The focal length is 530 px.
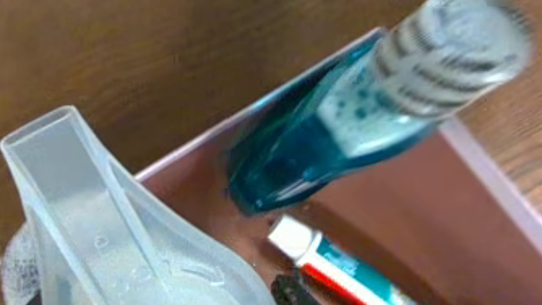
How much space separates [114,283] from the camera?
7.4 centimetres

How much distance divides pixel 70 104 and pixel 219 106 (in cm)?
8.9

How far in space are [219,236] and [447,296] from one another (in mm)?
132

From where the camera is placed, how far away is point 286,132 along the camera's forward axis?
8.19 inches

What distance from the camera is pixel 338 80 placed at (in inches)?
7.37

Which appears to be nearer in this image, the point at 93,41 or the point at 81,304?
the point at 81,304

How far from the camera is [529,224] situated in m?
0.252

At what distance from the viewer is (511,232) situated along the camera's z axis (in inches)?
10.20

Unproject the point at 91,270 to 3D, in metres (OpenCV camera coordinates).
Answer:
(-0.026, 0.017, 0.074)

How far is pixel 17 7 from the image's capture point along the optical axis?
0.300 m

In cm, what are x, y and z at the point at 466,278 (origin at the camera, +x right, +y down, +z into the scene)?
(10.0, 6.5, 30.3)

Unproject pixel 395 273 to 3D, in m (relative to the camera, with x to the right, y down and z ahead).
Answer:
(0.068, 0.068, 0.319)

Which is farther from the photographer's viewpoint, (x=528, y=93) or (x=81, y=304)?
(x=528, y=93)

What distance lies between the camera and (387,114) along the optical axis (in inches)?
7.23

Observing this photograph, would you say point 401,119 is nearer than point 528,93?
Yes

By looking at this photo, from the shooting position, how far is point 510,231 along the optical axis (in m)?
0.259

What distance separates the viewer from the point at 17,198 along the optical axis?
27.1 cm

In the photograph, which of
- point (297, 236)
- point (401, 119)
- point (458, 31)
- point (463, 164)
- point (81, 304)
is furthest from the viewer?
point (297, 236)

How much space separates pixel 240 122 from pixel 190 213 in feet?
0.278

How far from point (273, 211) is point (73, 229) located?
231mm

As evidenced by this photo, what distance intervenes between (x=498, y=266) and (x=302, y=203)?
100mm

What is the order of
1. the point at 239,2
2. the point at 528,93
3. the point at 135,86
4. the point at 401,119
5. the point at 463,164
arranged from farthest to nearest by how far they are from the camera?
the point at 528,93 > the point at 239,2 > the point at 135,86 > the point at 463,164 > the point at 401,119

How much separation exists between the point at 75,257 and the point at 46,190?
0.013 metres
